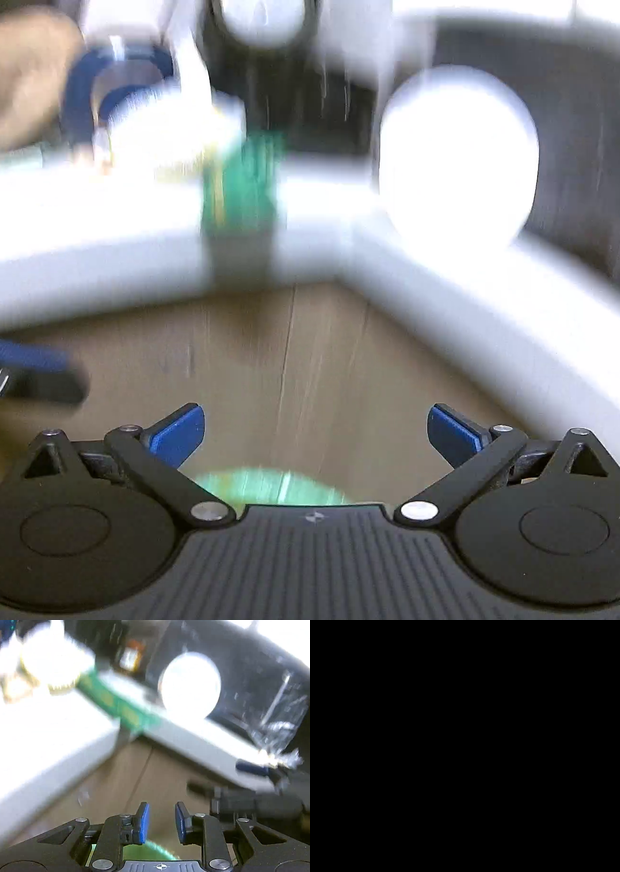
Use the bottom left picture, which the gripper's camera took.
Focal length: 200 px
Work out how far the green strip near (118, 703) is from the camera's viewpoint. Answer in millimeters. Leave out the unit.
299
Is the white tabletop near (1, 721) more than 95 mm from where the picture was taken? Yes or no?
Yes.
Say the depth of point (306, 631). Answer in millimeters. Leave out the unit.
332
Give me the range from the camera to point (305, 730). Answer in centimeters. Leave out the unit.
47.7
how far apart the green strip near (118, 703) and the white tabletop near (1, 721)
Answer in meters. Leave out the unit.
0.174
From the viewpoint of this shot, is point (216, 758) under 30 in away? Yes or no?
Yes.
